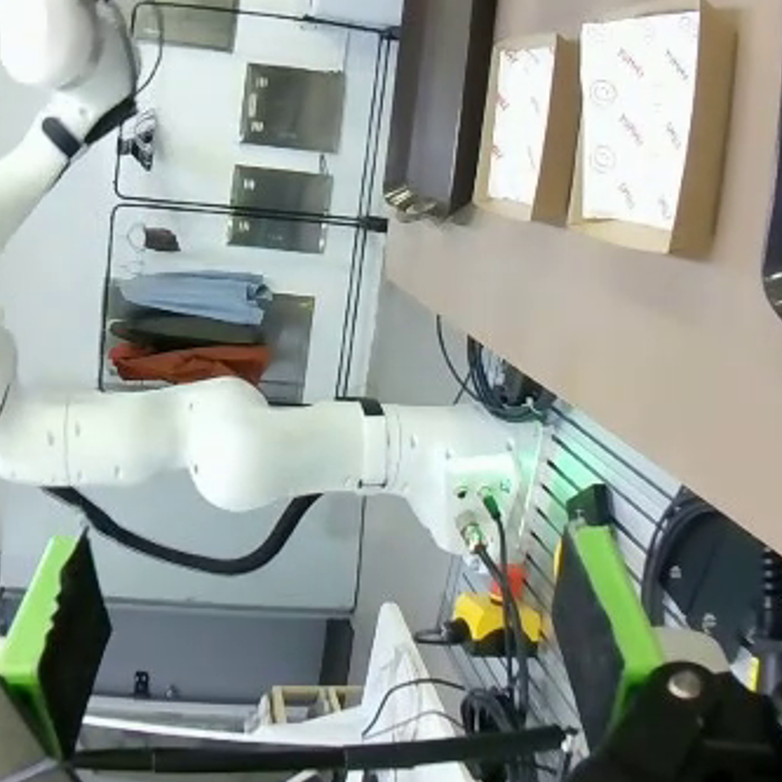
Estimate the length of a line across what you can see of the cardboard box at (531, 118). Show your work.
Actual size ≈ 15.0 cm
Edge pixels: (519, 220), (542, 35)
Size in pixels = sqrt((542 - 519)^2 + (220 - 35)^2) = 186 px
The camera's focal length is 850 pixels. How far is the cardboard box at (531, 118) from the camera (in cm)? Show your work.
Distance from the camera = focal length * actual size / size in pixels = 850 * 15.0 / 186 = 68.5 cm
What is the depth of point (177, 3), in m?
4.11
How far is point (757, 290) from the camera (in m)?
0.39
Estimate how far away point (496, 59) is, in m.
0.73
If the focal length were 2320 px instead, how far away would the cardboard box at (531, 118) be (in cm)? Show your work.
Distance from the camera = focal length * actual size / size in pixels = 2320 * 15.0 / 186 = 187.1 cm
